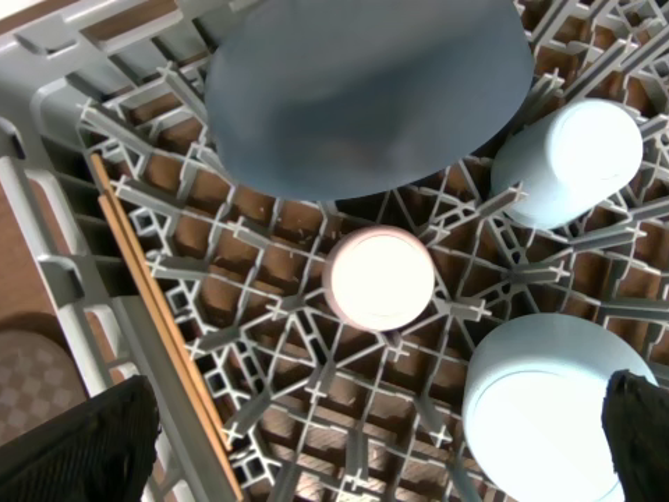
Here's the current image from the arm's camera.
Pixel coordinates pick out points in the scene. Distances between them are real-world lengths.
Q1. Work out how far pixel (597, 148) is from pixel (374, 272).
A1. They're about 14.6 centimeters apart.

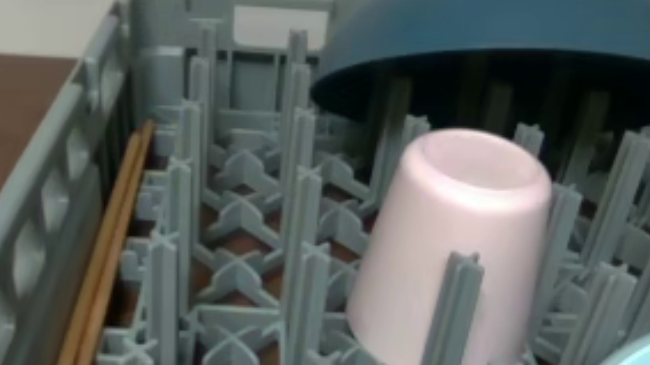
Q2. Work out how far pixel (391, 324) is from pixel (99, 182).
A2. They're about 16.0 centimeters apart.

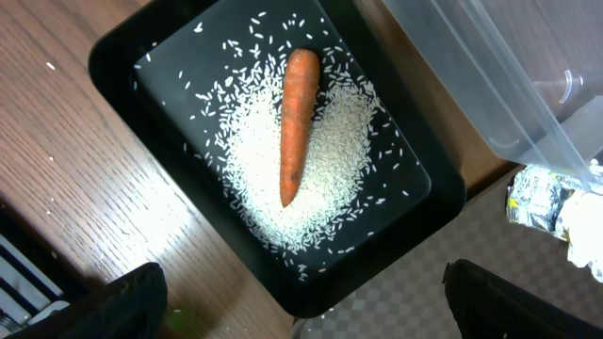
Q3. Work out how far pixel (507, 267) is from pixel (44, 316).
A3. They're about 43.5 centimeters apart.

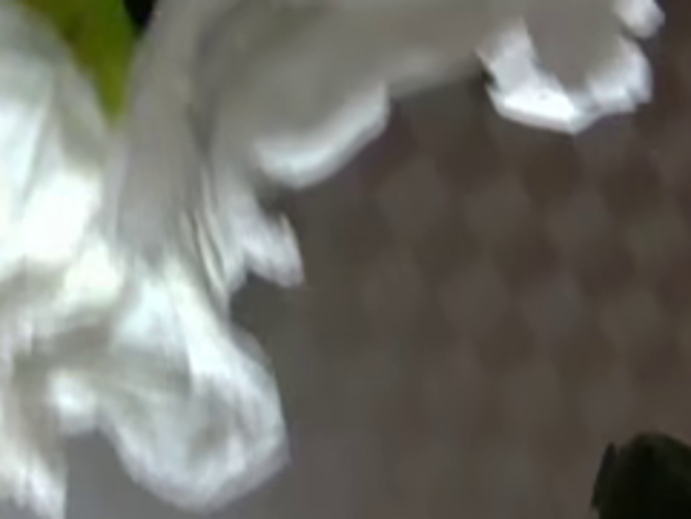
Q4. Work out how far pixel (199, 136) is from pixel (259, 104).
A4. They're about 1.0 centimeters apart.

